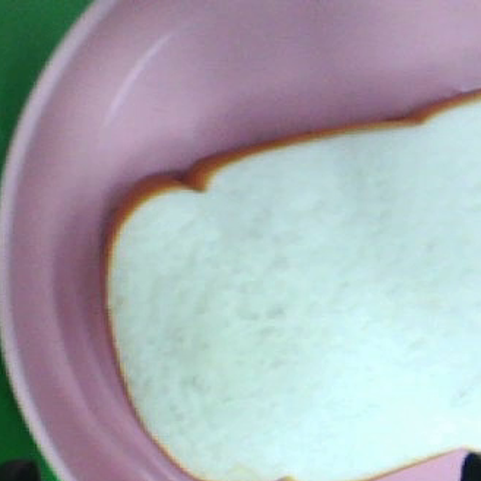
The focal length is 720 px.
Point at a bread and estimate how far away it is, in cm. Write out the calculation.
Pixel: (336, 307)
Opposite edges: (320, 133), (373, 477)
Apparent span = sqrt((373 - 320)^2 + (477 - 133)^2) = 348 px
Actual span ≈ 9.9 cm
Depth = focal length * actual span / apparent span = 720 * 9.9 / 348 = 20.5 cm
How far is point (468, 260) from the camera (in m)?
0.196
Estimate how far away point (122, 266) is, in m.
0.193
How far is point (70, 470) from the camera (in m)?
0.198
